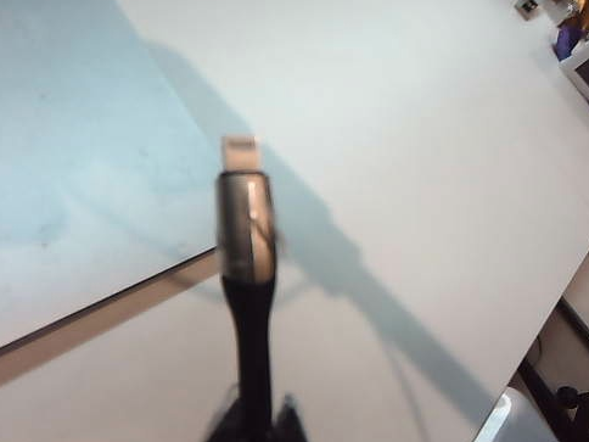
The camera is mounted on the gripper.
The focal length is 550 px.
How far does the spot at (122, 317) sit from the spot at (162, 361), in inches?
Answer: 1.1 in
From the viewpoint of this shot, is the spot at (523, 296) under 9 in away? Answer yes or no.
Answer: no
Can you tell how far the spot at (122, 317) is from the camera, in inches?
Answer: 10.9 in
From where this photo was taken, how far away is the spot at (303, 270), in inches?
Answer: 14.3 in
